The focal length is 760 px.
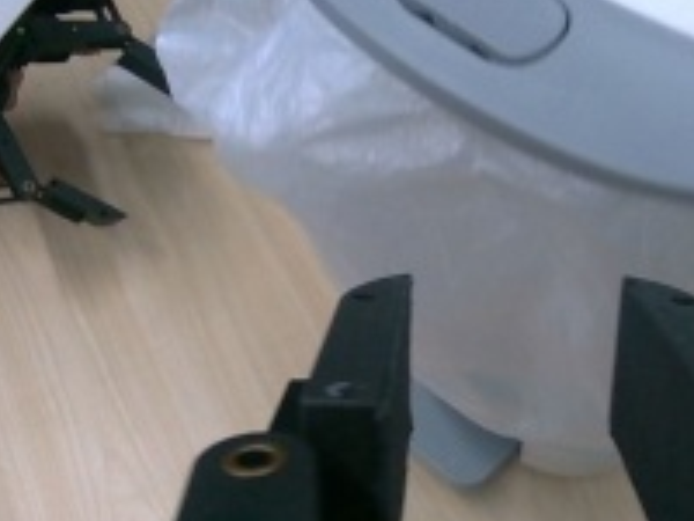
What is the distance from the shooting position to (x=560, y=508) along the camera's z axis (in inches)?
13.41

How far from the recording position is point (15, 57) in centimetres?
39.8

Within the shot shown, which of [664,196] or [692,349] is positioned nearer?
[692,349]

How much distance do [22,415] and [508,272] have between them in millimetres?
307

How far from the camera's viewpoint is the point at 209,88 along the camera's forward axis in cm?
19.2

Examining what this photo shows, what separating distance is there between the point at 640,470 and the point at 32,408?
367 millimetres

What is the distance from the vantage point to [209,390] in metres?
0.393

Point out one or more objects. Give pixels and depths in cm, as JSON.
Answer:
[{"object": "bag", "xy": [539, 244], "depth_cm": 16.5}]

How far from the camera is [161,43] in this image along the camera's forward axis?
210 mm

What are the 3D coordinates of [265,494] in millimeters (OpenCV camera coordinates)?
(-7, 20, 65)

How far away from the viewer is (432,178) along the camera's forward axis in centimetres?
16.5

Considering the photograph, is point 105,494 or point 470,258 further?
point 105,494

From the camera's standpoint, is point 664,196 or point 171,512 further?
point 171,512

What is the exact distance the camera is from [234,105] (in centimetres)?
17.5

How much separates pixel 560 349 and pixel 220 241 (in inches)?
10.95

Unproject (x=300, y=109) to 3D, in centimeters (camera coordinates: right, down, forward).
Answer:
(-0.9, -3.3, 16.8)

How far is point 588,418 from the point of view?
0.222 m

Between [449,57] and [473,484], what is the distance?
223 millimetres
